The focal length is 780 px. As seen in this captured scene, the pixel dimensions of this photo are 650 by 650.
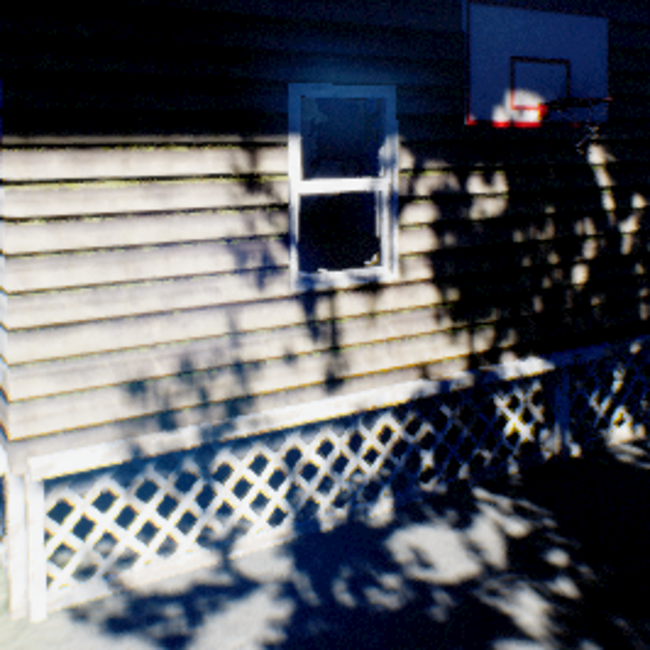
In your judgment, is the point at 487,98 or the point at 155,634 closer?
the point at 155,634

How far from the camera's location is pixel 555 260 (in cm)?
762

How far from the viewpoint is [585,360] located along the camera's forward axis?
7902mm

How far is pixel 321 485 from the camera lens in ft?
24.7

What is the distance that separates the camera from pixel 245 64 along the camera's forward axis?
5475mm

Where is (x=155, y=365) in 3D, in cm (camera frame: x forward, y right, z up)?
(557, -120, -24)

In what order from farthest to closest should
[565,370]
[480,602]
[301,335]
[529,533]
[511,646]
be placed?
1. [565,370]
2. [529,533]
3. [301,335]
4. [480,602]
5. [511,646]

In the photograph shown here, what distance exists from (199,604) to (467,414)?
4580mm

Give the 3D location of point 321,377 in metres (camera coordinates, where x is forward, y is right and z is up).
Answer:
(6.37, -0.04, -0.36)

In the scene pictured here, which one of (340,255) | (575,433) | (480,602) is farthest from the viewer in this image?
(340,255)

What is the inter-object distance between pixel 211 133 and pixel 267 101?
524 millimetres

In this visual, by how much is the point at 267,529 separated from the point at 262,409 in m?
0.99

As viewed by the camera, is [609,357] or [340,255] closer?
[609,357]

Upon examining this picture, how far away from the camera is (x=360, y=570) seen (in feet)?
20.1

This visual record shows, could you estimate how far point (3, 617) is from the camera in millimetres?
5505

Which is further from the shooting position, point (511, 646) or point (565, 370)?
point (565, 370)

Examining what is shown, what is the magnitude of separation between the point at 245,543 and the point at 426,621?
1508 millimetres

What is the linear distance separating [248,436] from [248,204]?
178 cm

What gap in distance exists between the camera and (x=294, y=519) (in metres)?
6.89

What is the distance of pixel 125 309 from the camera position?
536cm

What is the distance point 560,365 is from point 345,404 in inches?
96.6

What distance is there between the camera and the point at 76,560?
5.63 metres

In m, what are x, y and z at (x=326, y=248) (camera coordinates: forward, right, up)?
(16.24, 0.00, 1.69)
